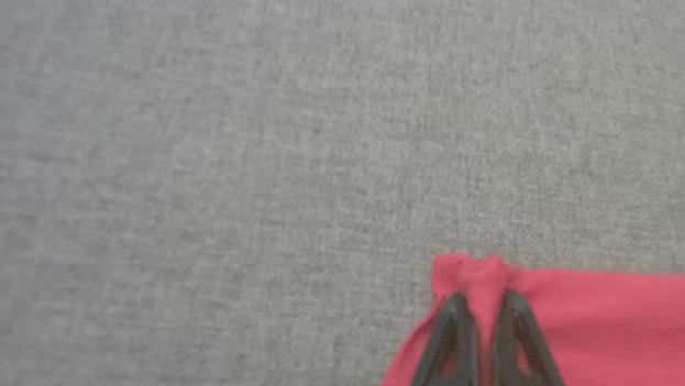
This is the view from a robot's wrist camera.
point <456, 124> camera depth	12.7 cm
farther from lens, point <315, 144> or point <301, 334>	point <315, 144>
point <242, 179> camera distance	11.8 cm
